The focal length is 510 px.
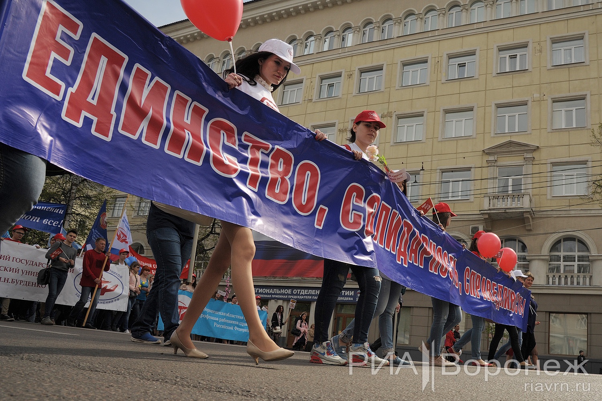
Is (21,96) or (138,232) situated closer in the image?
(21,96)

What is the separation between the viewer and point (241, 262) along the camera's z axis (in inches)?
108

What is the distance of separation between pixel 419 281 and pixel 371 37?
2677cm

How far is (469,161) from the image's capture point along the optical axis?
2420 cm

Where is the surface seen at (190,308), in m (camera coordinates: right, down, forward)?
(-0.64, 0.63, 2.99)

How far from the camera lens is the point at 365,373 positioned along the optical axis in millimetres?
2996

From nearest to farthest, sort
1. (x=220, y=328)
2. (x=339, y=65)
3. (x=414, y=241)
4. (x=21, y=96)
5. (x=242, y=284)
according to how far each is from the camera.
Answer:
1. (x=21, y=96)
2. (x=242, y=284)
3. (x=414, y=241)
4. (x=220, y=328)
5. (x=339, y=65)

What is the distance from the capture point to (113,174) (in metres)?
2.36

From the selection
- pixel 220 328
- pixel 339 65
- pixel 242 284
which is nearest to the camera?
pixel 242 284

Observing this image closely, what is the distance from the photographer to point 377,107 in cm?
2773

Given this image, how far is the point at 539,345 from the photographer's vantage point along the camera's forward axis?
67.7 feet

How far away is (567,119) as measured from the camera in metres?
23.1

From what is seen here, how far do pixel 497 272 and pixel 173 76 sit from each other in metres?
6.96

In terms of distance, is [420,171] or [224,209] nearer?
[224,209]

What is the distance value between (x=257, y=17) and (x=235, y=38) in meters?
2.26

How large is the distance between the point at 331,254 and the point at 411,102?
24.3 meters

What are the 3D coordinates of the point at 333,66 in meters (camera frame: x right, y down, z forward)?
(1.90, -7.86, 30.22)

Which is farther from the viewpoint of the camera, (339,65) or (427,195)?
(339,65)

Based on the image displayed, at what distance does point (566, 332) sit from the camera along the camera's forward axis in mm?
20594

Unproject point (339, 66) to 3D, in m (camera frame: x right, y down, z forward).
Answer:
(2.27, -7.85, 30.00)

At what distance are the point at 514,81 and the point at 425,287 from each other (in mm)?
22241

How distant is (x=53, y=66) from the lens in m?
2.10

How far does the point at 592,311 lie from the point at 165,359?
2173cm
